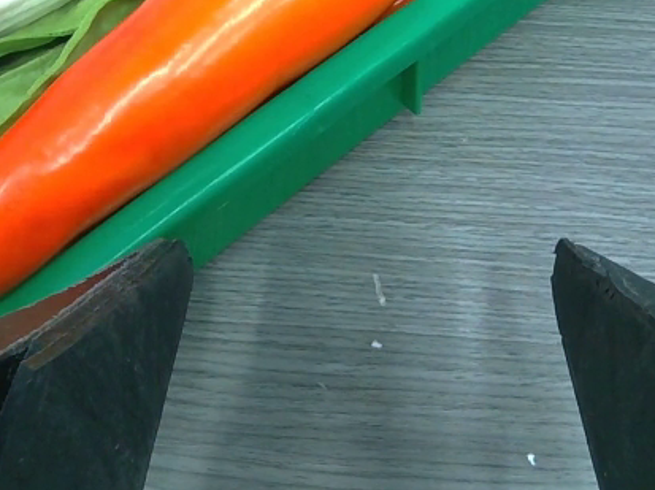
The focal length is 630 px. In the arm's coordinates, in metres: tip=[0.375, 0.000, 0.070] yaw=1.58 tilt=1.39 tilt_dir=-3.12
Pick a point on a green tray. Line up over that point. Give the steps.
Green tray: pixel (251, 170)
Going straight down, the gripper lands at: (377, 323)
Offset right in the image ≈ -0.029 m
Offset up in the image ≈ 0.019 m
Image right, in the arm's axes = (cos(yaw), sin(yaw)) = (cos(1.58), sin(1.58)) = (-0.009, 1.000)
Image up, in the arm's axes = (-sin(yaw), cos(yaw)) = (-1.000, -0.009)
Move = offset right × image right + offset up × image up = -0.029 × (-0.009, 1.000) + 0.019 × (-1.000, -0.009) = (-0.019, -0.029) m
Goal = tip + move = (0.375, 0.000) + (-0.019, -0.029) = (0.356, -0.029) m
Length of the move = √((-0.019)² + (-0.029)²) = 0.035 m
Lined up before moving (within 0.02 m)? 0.035 ≥ 0.02, so no
